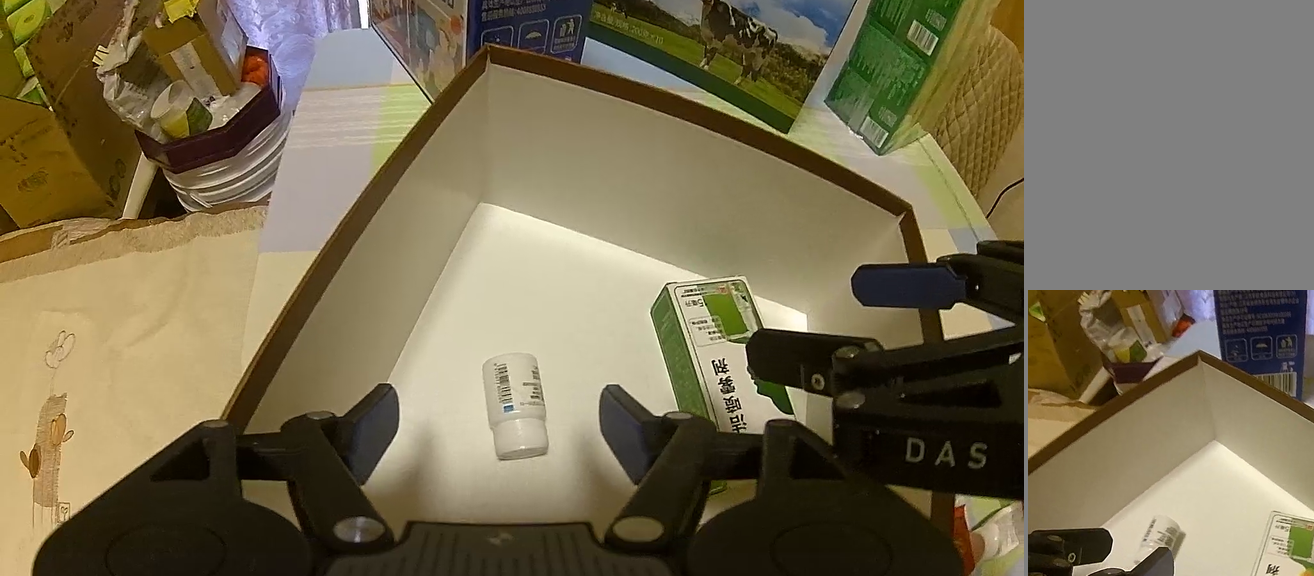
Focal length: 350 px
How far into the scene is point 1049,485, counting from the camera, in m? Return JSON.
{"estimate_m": 0.290}
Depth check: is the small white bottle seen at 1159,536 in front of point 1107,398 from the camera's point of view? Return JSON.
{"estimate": true}
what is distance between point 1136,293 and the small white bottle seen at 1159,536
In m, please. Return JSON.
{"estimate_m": 0.776}
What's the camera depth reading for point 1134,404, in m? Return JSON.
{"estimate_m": 0.308}
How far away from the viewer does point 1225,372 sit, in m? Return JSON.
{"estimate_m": 0.303}
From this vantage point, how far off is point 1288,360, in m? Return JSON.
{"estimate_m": 0.369}
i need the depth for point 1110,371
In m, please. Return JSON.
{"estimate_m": 1.074}
